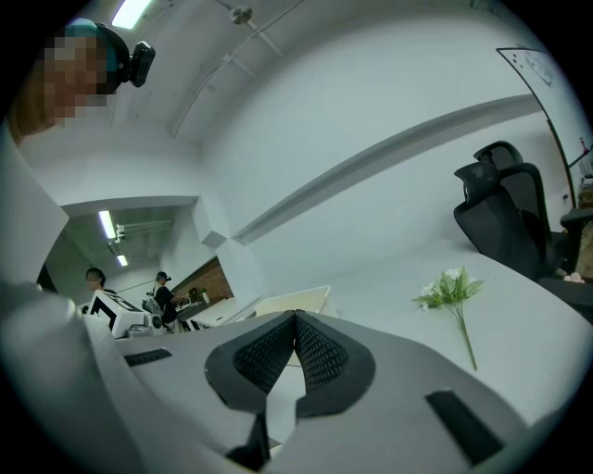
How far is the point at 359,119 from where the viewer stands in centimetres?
77.0

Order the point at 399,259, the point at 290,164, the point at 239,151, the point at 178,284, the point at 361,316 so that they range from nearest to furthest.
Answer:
the point at 361,316 < the point at 399,259 < the point at 290,164 < the point at 239,151 < the point at 178,284

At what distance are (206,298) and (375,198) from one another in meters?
2.960

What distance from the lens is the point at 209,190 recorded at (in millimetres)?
1574

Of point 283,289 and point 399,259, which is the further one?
point 283,289

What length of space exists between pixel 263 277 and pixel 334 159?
141.0 cm

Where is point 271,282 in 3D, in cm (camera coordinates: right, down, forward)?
(-29.6, 50.6, 157.7)

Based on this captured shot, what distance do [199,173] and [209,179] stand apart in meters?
0.192

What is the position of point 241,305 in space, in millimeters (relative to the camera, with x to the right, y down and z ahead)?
(-559, 677, 1292)

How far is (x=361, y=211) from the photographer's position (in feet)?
3.323

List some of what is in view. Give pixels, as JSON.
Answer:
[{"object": "flowers", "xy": [449, 289]}]

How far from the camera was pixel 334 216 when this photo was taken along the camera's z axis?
3.671ft

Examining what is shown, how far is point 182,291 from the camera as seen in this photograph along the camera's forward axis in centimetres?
347.4

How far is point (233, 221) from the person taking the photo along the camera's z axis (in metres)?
1.521

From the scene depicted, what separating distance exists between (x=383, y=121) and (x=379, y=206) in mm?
617

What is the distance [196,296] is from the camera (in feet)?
9.307

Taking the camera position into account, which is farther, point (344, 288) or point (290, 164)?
point (290, 164)

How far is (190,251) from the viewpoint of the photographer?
2.369 metres
